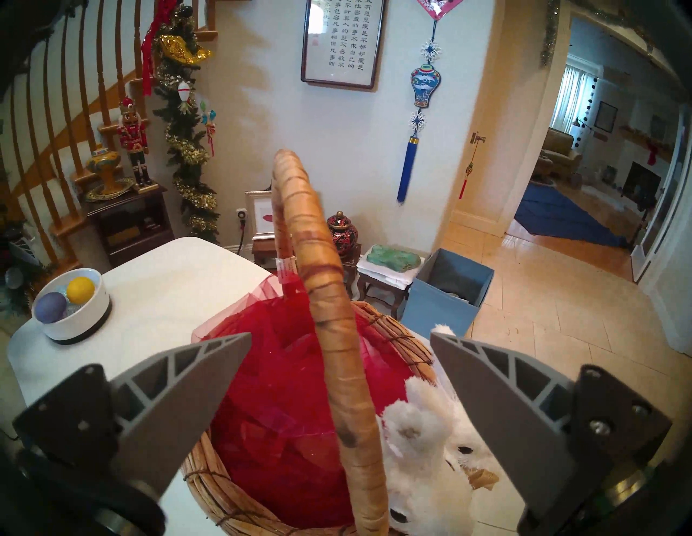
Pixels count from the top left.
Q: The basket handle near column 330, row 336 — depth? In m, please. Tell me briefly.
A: I'd estimate 0.081 m.
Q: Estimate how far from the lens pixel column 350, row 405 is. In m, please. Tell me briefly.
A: 0.080 m or so.
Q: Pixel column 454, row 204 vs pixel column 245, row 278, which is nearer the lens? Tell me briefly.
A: The nearer one is pixel column 245, row 278.
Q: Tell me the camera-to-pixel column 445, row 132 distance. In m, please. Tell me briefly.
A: Somewhere near 1.138 m.
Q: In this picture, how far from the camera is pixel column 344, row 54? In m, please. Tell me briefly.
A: It's roughly 1.085 m from the lens.
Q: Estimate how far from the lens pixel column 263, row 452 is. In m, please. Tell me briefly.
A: About 0.189 m.
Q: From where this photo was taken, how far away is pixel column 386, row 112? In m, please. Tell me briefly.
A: About 1.193 m from the camera.
